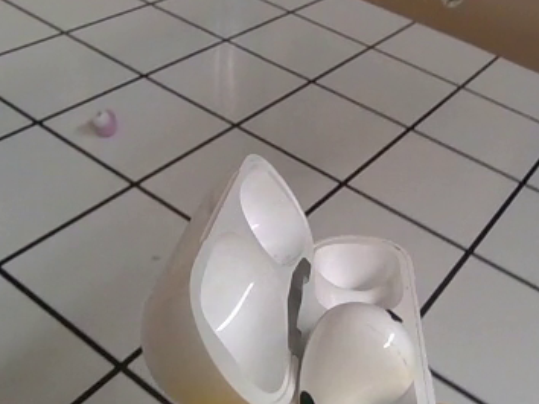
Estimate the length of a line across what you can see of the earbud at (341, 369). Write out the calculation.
Actual size ~ 1.5 cm
Endpoints: (300, 367), (412, 374)
Size in the image = sqrt((412 - 300)**2 + (374 - 367)**2) = 112 px
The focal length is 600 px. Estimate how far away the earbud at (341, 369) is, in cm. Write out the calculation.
Depth = focal length * actual size / size in the image = 600 * 1.5 / 112 = 8.0 cm
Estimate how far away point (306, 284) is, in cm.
10.2
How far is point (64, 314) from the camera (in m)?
0.313
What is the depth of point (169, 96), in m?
0.479
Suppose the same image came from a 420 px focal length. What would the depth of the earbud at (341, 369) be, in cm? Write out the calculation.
Depth = focal length * actual size / size in the image = 420 * 1.5 / 112 = 5.6 cm
